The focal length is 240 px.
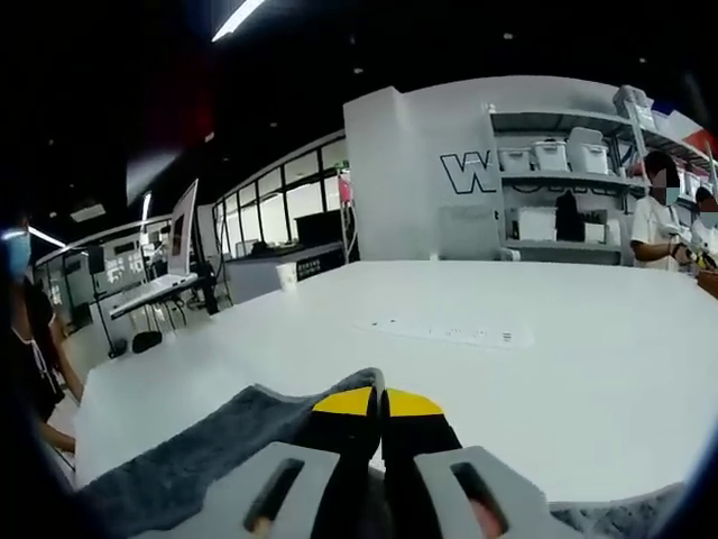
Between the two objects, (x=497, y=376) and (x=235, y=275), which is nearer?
(x=497, y=376)

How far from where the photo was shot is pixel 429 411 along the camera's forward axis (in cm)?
8.3

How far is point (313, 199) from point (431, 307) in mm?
3942

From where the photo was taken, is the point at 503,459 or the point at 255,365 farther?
the point at 255,365

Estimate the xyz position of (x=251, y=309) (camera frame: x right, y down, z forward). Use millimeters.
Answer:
(-334, 78, 586)

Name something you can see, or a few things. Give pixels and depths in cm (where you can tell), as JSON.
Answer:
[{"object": "open laptop", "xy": [180, 245], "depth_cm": 49.5}, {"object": "towel", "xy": [202, 455]}, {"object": "cup", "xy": [288, 272], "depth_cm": 72.4}, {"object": "white power strip", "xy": [443, 332], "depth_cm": 35.7}, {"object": "white table", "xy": [539, 383], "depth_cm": 19.8}]

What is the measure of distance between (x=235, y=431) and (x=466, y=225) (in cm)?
189.8

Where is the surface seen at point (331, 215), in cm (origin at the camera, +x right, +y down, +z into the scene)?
(-62.2, -98.3, 339.3)

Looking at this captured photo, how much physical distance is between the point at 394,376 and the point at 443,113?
9.133ft

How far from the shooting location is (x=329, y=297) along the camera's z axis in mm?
622

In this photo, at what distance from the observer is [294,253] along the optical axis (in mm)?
2222

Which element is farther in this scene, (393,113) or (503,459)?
(393,113)

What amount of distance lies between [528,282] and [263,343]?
0.64m

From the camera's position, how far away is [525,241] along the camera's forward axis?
1.58 metres

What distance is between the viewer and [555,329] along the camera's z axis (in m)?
0.29

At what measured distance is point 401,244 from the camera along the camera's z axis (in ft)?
8.49

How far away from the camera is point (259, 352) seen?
1.162 ft

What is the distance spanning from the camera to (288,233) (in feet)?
14.49
